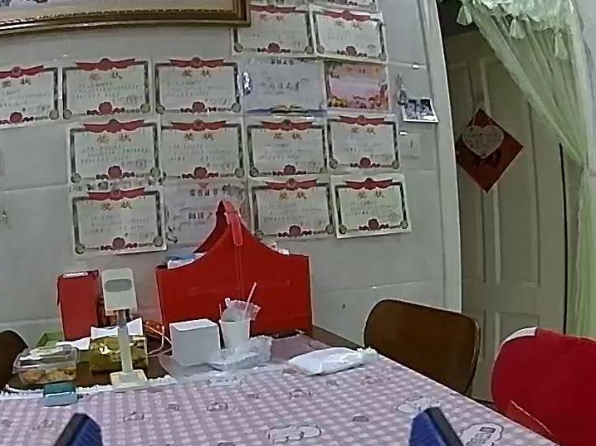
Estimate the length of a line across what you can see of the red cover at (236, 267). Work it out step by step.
Actual size: about 36.1 cm
Opposite edges: (176, 267), (308, 267)
Size in the image = 308 - 176 = 132 px
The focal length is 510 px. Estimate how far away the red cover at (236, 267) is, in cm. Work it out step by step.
Depth = focal length * actual size / size in the image = 510 * 36.1 / 132 = 139.5 cm
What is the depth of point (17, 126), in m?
1.365
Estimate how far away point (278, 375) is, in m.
1.017
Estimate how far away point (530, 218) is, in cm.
222.8
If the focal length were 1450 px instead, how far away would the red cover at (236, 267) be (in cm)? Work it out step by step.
Depth = focal length * actual size / size in the image = 1450 * 36.1 / 132 = 396.6 cm
